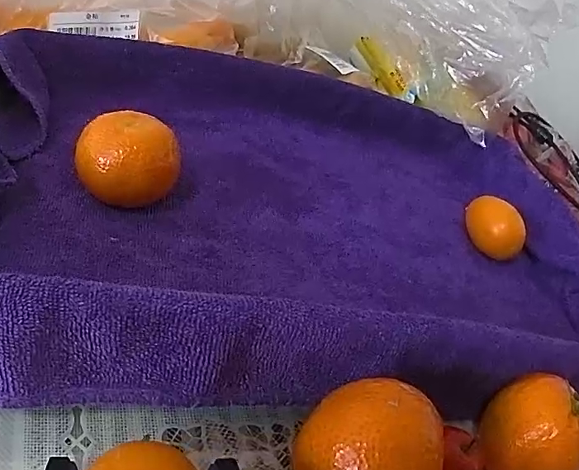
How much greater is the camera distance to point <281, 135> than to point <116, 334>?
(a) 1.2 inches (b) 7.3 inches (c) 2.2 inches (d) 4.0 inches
(b)
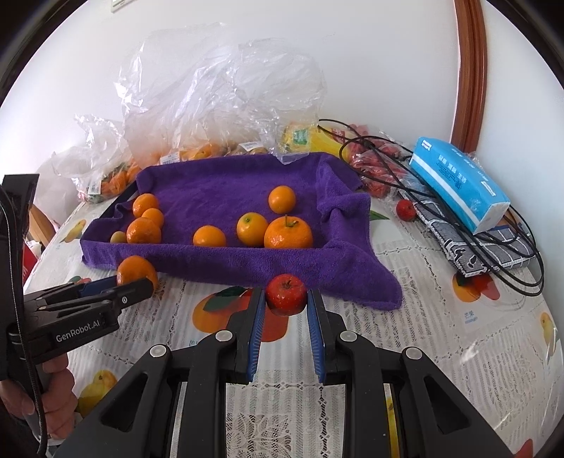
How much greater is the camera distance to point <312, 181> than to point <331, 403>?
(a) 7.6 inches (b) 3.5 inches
(a)
